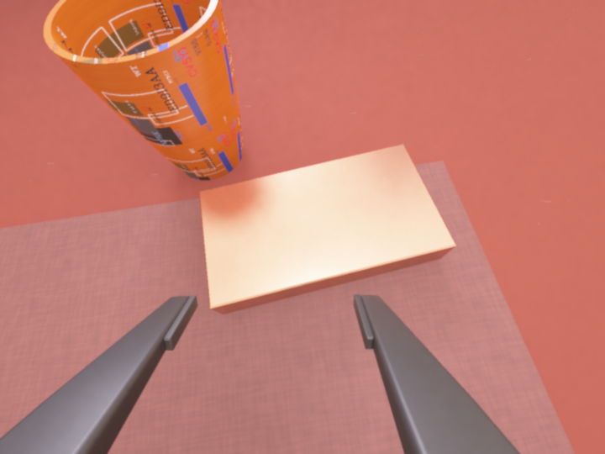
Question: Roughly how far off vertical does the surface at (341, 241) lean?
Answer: 90 degrees.

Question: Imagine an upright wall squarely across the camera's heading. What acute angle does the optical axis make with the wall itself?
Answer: 25 degrees.

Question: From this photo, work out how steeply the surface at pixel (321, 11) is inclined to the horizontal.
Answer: 0 degrees.

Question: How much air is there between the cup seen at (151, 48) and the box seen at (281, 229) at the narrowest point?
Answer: 2.0 cm.

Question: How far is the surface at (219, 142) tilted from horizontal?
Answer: 81 degrees.

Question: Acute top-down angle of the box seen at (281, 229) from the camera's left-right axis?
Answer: 14 degrees.

